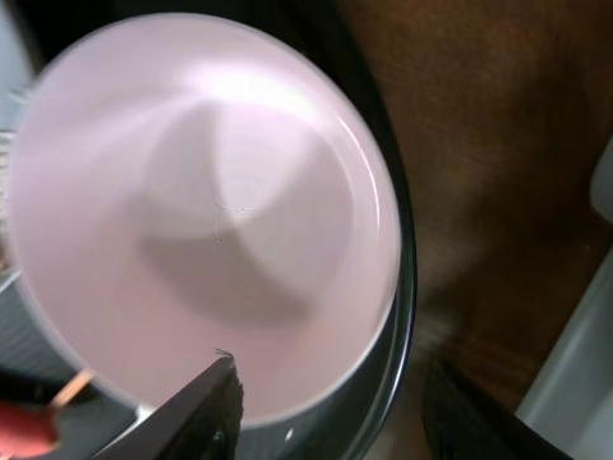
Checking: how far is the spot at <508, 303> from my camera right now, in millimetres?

It's roughly 167mm from the lens.

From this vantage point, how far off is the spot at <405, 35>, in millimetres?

Roughly 142mm from the viewpoint.

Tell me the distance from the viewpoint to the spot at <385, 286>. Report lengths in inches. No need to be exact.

Maybe 5in.

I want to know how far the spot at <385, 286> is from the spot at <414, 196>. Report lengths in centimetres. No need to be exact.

Looks like 5cm.

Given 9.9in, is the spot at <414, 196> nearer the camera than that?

Yes

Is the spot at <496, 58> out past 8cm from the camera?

Yes

